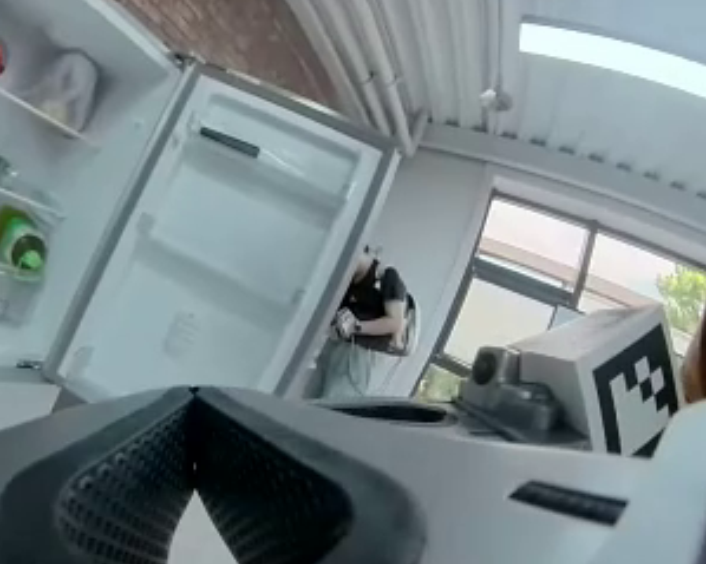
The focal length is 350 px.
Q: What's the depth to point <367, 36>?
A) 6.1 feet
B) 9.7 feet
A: A
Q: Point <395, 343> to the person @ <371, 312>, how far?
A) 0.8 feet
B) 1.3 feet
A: A
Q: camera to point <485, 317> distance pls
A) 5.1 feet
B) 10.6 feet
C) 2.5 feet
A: B
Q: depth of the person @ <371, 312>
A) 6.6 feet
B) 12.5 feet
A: A
